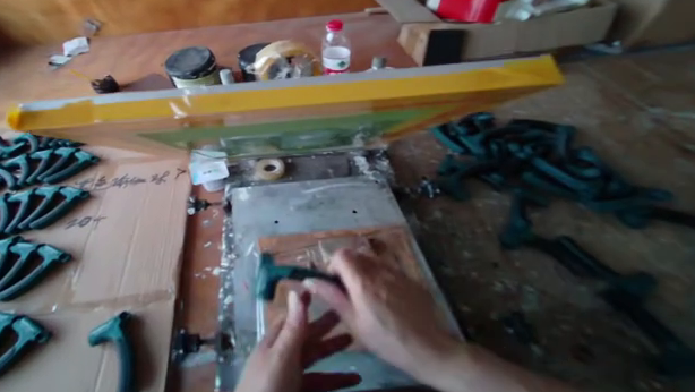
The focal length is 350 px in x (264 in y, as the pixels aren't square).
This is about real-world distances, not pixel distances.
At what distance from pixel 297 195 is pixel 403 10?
669mm

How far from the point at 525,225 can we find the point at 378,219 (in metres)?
0.219

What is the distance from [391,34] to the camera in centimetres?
102.8

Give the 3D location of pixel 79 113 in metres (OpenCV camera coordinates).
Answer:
(-0.123, -0.045, 0.133)

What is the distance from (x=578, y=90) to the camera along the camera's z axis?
2.843 ft

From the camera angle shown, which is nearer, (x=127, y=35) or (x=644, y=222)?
(x=644, y=222)

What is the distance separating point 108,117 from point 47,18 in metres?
1.413

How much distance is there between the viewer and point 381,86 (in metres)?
0.154

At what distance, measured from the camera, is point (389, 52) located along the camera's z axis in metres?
0.977

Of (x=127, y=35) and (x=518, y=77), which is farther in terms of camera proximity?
(x=127, y=35)

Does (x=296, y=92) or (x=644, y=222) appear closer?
(x=296, y=92)

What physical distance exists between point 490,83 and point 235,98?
0.116m

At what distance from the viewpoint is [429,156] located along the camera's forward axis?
733mm

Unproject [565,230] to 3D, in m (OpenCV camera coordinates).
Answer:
(0.319, 0.053, 0.663)

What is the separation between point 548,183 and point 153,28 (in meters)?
1.294

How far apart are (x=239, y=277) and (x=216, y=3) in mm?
1111

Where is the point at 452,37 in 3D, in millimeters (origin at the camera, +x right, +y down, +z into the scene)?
(250, -468, 770)

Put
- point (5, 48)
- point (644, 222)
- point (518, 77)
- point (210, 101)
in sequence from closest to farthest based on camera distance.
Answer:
point (210, 101) < point (518, 77) < point (644, 222) < point (5, 48)

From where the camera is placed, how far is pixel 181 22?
990 mm

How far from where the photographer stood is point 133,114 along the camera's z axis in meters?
0.138

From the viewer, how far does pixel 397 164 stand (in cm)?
71.7

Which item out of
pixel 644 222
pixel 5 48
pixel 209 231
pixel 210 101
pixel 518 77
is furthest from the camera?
pixel 5 48

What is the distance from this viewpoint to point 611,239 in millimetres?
654
